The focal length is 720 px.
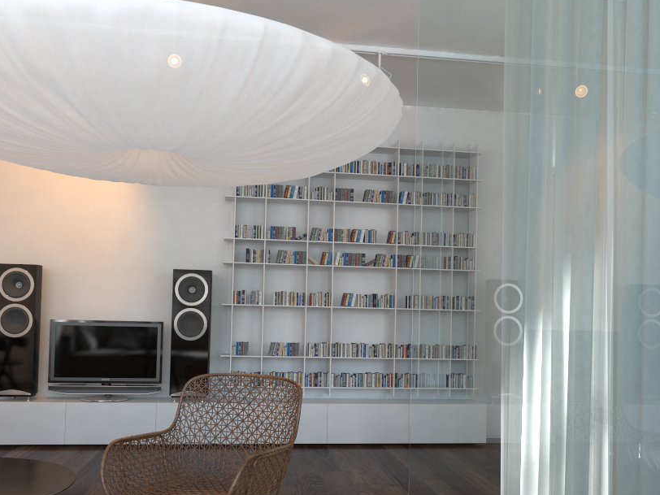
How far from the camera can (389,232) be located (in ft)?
19.1

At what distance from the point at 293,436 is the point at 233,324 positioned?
8.81 ft

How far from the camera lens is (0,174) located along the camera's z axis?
5.67 metres

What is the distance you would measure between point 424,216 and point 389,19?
1.47 meters

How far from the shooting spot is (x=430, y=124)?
3522 millimetres

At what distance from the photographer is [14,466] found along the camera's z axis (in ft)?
8.02

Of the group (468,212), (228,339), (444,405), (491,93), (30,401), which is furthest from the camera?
(228,339)

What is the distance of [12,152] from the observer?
2.06 metres

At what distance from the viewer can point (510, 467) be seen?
2.29 m

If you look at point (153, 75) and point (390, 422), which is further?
point (390, 422)

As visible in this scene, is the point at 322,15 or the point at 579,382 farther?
the point at 322,15

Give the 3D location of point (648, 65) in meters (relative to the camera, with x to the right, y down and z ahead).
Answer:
(0.71, -0.41, 1.62)

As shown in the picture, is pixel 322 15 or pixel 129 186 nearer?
pixel 322 15

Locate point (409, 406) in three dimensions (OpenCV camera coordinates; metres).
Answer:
(0.62, 1.25, 5.55)

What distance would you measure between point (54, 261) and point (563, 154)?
4604 mm

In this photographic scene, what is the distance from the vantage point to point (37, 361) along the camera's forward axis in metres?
5.35

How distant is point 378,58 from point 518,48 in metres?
2.71

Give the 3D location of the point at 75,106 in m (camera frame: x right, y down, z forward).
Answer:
(-0.57, -0.32, 1.66)

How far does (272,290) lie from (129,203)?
132 centimetres

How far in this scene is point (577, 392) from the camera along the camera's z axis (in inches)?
73.5

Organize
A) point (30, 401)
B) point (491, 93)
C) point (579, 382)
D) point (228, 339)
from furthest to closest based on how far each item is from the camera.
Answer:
1. point (228, 339)
2. point (30, 401)
3. point (491, 93)
4. point (579, 382)

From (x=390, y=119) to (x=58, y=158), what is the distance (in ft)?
3.11

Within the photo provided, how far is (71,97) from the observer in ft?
5.33
